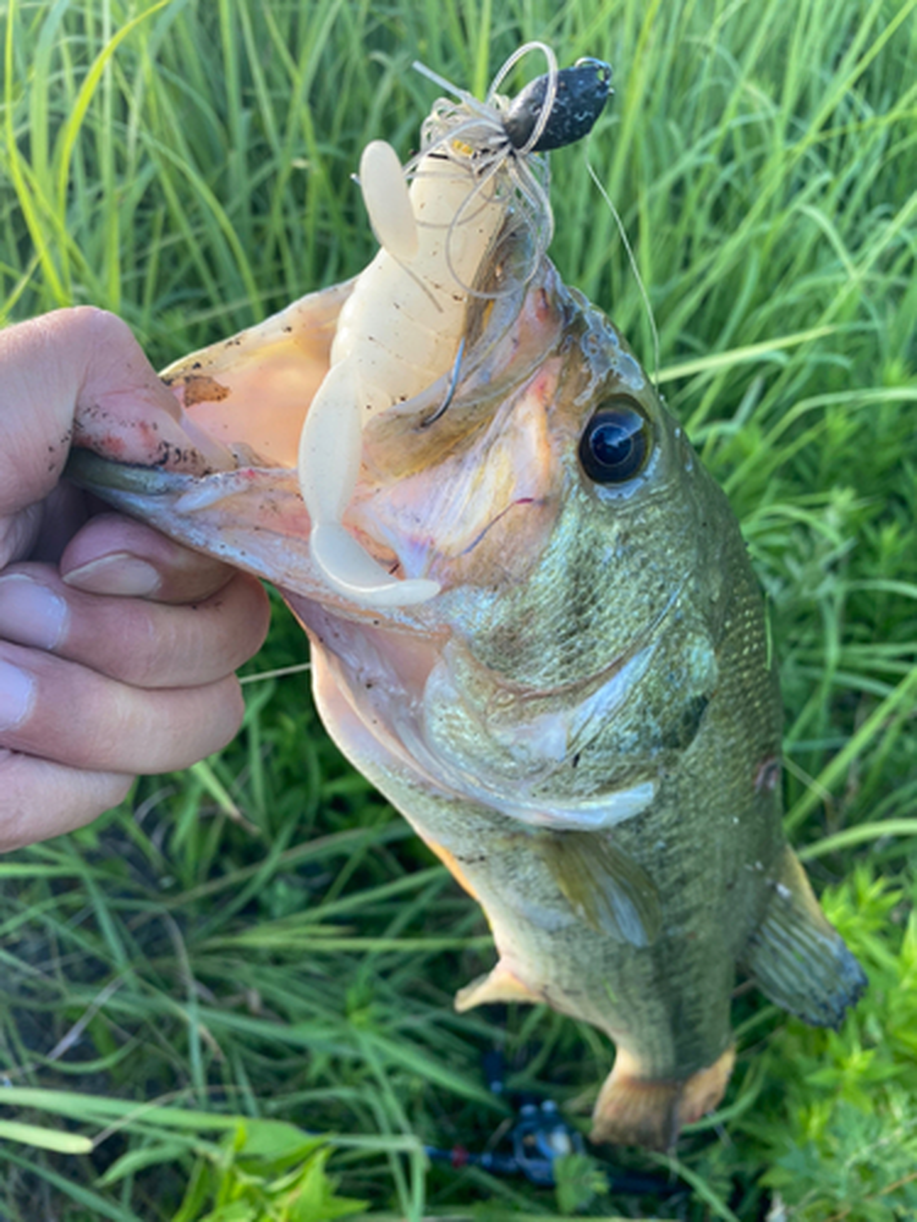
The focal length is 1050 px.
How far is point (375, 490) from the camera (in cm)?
19.6
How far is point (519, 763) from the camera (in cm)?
22.3
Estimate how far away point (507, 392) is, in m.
0.19
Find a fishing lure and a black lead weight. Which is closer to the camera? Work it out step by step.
Fishing lure: at (431, 282), depth: about 19.4 cm
Black lead weight: at (566, 108), depth: about 17.3 cm
Depths: 17.3 < 19.4
Closer to the camera: black lead weight
